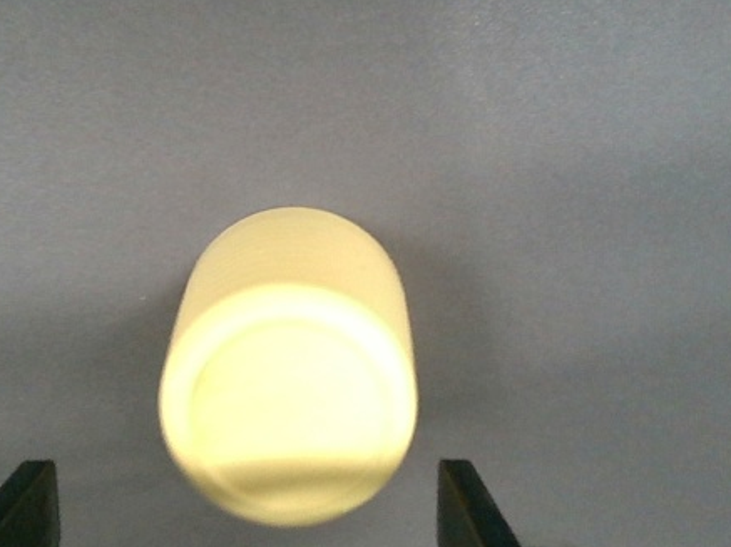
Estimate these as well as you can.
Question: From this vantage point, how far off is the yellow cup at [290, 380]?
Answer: ~13.7 cm

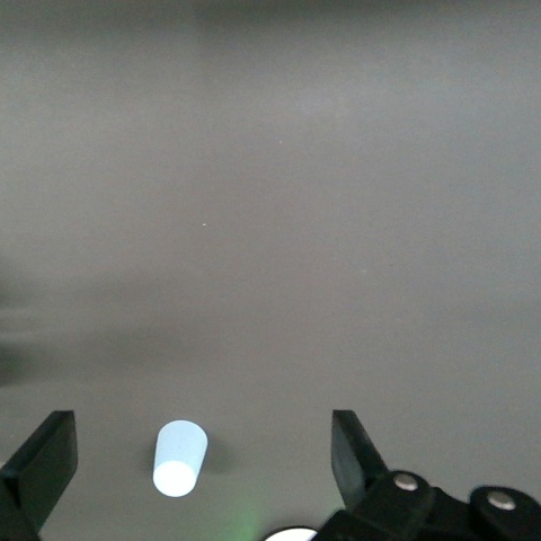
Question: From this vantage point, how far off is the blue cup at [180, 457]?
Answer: ~58.5 cm

